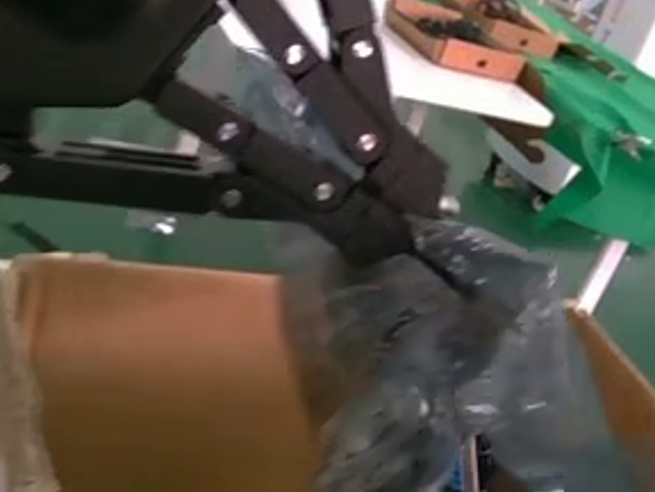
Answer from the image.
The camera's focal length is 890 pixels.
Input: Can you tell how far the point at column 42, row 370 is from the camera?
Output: 418 millimeters.
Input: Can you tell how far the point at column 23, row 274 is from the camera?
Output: 393 millimeters.
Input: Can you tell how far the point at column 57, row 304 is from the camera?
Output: 405 millimeters.
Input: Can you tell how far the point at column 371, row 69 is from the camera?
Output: 210 millimeters.
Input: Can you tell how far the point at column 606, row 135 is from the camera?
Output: 1551 millimeters.
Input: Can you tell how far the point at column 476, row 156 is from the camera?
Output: 3523 millimeters.
